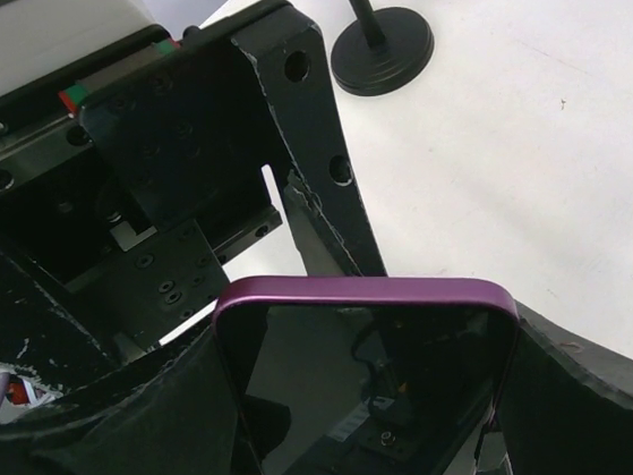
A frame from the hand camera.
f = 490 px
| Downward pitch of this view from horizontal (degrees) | 53 degrees |
